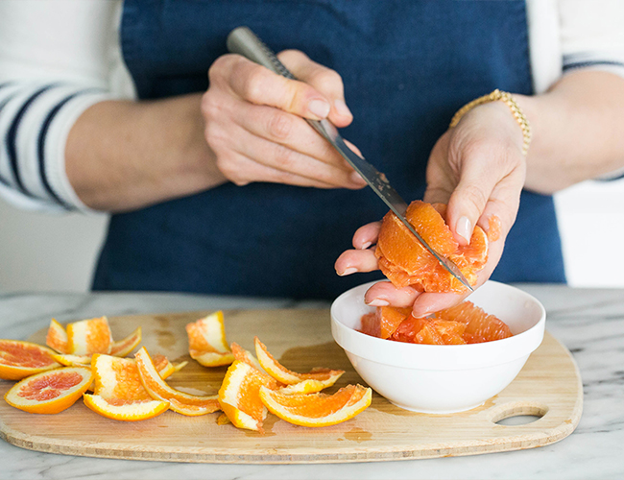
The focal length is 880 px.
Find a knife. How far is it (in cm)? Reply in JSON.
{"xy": [331, 134], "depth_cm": 64.3}
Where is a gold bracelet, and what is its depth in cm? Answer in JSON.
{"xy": [509, 104], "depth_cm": 68.1}
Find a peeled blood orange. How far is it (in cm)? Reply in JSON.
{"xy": [420, 259], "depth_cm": 56.6}
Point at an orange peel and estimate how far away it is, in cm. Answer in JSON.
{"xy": [318, 405], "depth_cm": 55.9}
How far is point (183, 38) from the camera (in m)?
0.773
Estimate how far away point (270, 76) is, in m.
0.642
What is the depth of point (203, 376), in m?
0.627
